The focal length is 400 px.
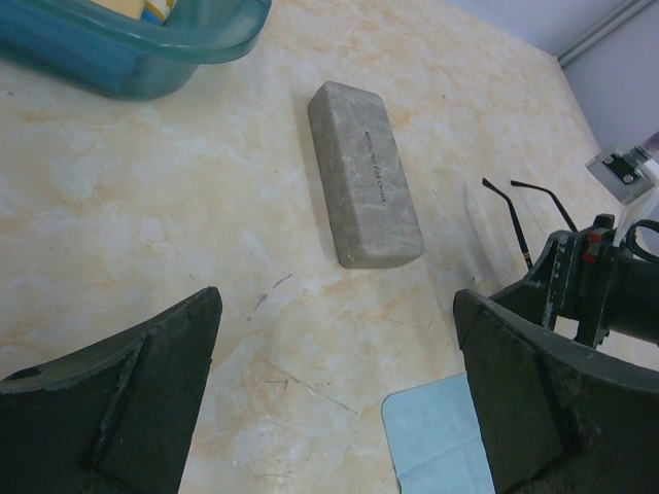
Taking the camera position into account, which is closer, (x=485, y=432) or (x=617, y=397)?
(x=617, y=397)

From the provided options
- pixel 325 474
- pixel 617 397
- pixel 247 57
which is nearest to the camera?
pixel 617 397

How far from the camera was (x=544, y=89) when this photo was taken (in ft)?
2.331

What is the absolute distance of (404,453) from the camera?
0.285 meters

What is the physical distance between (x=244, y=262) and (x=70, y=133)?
0.132m

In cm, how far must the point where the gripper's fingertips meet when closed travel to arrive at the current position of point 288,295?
13.8

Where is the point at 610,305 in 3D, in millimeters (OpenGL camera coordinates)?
(195, -41, -282)

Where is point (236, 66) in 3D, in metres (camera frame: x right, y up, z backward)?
(-0.082, 0.152, -0.335)

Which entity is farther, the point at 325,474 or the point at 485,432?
the point at 325,474

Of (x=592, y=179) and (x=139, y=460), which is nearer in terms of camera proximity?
(x=139, y=460)

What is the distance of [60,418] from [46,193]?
0.672ft

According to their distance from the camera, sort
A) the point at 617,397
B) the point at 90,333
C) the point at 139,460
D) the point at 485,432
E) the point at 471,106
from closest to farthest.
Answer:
the point at 617,397, the point at 139,460, the point at 485,432, the point at 90,333, the point at 471,106

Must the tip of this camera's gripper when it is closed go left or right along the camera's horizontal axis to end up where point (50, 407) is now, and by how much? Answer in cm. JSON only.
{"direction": "left", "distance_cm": 4.6}

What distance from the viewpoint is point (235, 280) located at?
265mm

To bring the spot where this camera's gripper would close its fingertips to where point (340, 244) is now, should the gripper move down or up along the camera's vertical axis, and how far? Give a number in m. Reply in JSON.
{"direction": "up", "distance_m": 0.022}

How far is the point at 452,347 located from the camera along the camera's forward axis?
1.145ft

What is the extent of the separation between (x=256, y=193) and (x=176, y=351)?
20.0 centimetres

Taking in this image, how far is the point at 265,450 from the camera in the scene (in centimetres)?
23.6

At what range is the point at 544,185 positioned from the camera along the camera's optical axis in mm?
563

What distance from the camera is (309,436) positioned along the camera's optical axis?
9.95 inches

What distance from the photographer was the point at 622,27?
76.7cm

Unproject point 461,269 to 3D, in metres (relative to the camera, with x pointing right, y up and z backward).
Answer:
(0.125, -0.021, -0.396)

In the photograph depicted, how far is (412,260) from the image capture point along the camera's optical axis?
0.330 m

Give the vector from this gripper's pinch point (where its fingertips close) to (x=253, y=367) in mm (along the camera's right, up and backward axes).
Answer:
(-51, -56, -101)

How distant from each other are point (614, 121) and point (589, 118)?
0.048 m

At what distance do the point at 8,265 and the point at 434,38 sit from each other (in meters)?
0.546

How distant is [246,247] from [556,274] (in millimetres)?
209
